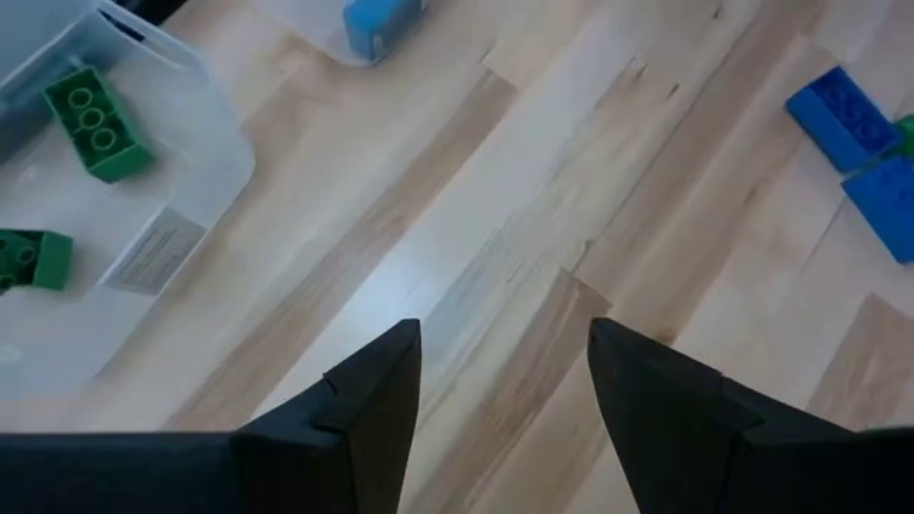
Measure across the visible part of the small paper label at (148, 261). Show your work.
Real span ≈ 4.9 cm
Opposite edges: (126, 290), (184, 216)
Apparent span = √((184 − 126)² + (290 − 216)²) = 94 px
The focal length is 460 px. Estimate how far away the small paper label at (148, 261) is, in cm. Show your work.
Distance = focal length × real span ÷ apparent span = 460 × 4.9 ÷ 94 = 24.0 cm
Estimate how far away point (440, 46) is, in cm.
32.5
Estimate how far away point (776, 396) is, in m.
0.283
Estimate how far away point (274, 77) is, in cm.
31.3
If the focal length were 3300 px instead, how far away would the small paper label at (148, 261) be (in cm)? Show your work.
Distance = focal length × real span ÷ apparent span = 3300 × 4.9 ÷ 94 = 172.0 cm
